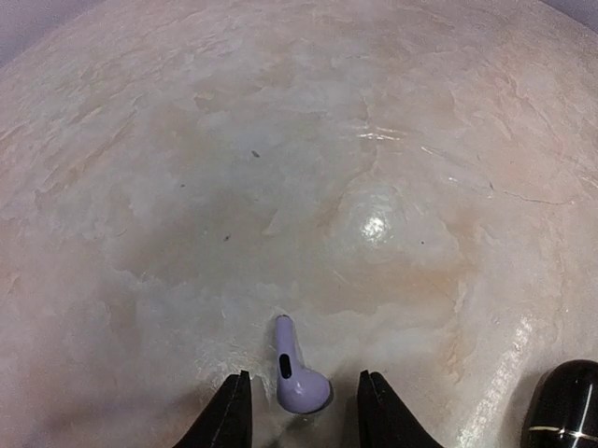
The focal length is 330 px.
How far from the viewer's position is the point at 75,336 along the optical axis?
10.6cm

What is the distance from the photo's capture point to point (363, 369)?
101 mm

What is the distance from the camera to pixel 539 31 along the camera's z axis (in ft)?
0.849

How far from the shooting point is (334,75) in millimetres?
186

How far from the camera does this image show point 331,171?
145 mm

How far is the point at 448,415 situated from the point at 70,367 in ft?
0.460

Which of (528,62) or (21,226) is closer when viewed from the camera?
(21,226)

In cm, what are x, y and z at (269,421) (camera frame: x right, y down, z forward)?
(-1.0, 6.3, 9.3)

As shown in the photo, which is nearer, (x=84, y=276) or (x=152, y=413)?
(x=152, y=413)

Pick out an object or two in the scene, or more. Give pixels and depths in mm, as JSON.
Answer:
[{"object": "mottled beige stone-patterned table", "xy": [281, 140], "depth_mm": 157}, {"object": "short stem", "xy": [285, 335], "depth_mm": 103}]

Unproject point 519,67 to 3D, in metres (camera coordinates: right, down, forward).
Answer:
(0.177, -0.126, 0.204)

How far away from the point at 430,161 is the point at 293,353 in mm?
107

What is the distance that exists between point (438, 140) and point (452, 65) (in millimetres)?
88

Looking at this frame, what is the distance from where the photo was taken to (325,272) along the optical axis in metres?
0.120

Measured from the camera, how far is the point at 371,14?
24.2 centimetres

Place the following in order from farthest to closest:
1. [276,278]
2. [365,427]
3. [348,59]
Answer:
[348,59] → [276,278] → [365,427]

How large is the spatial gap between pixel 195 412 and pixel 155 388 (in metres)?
0.017

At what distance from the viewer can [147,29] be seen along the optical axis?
246 millimetres
